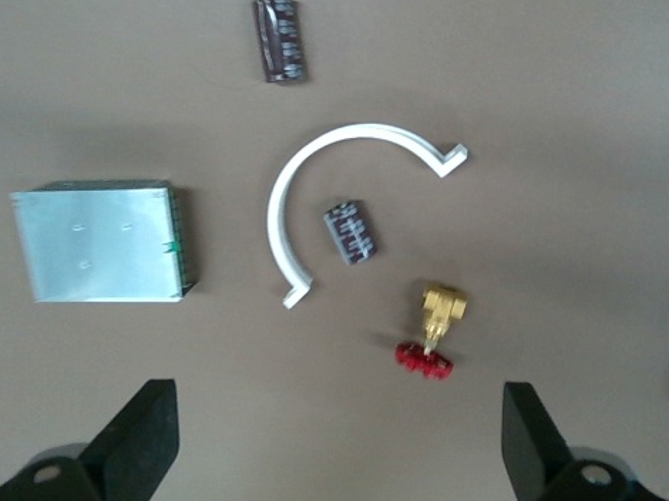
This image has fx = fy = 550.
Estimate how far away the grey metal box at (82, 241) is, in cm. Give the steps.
Real size ≈ 13.6 cm
Edges: (22, 241), (181, 241)
Size in the image = 181 − 22 = 159 px
Depth = focal length × real size / size in the image = 550 × 13.6 / 159 = 47.0 cm
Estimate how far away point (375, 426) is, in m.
0.528
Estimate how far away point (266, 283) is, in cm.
49.6
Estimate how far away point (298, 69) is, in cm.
42.3
